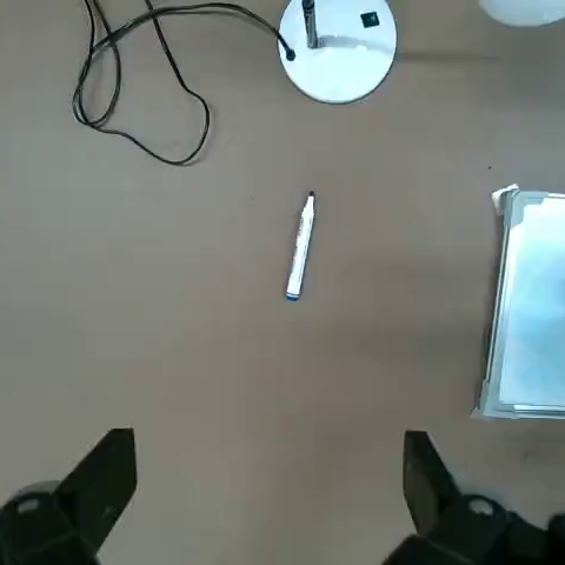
- jaw tip to the marker distance: 0.433 meters.
